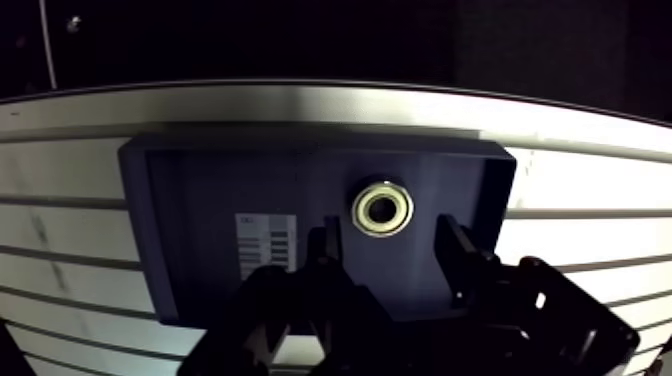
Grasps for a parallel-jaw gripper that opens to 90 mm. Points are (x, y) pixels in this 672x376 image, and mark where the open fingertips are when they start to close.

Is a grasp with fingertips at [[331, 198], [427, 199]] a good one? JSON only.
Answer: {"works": true}

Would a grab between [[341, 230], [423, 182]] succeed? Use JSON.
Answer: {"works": true}

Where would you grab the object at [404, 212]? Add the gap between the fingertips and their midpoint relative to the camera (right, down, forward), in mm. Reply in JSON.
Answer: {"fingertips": [[333, 217], [426, 187]], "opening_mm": 56, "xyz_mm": [33, 6, 217]}

